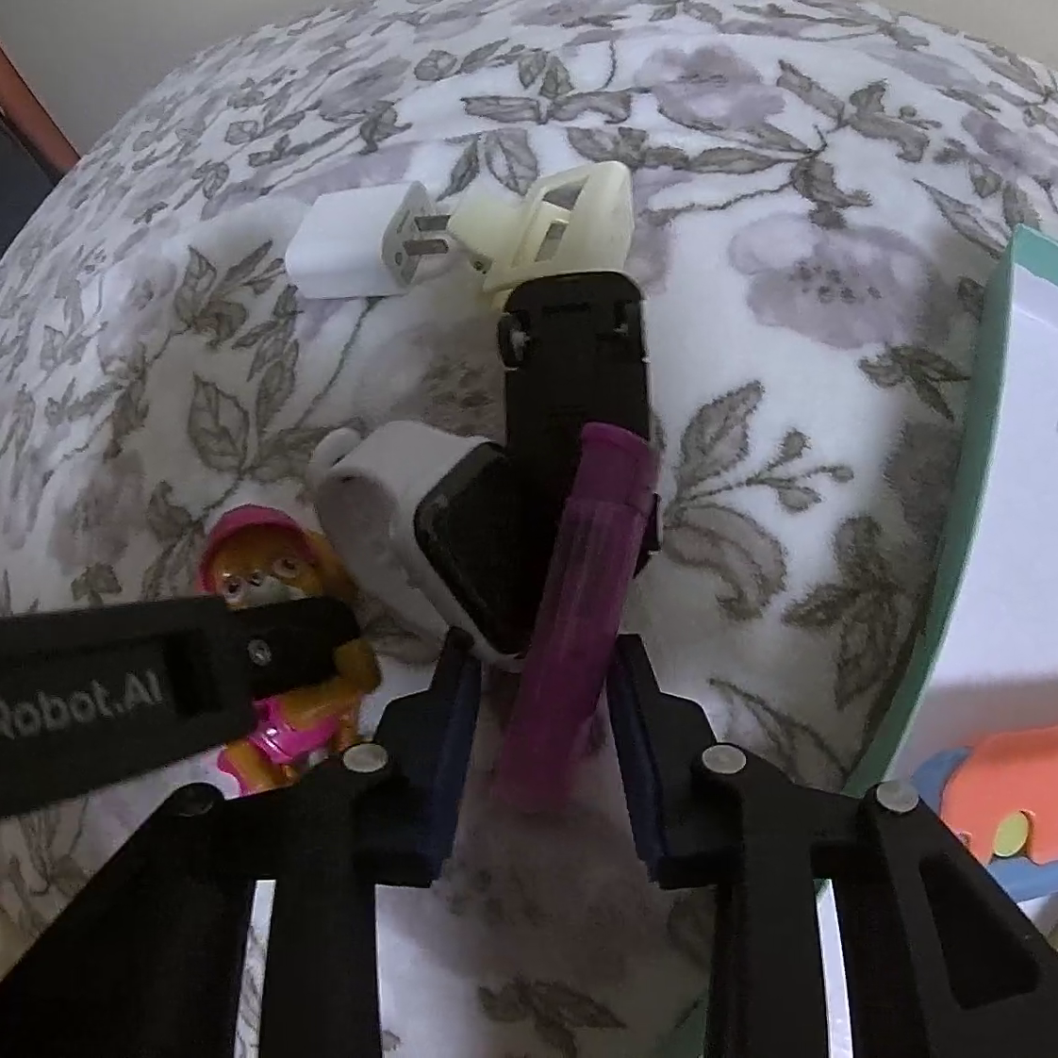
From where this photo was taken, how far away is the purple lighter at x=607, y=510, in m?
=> 0.109 metres.
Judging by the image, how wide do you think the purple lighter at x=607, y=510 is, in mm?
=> 16 millimetres.
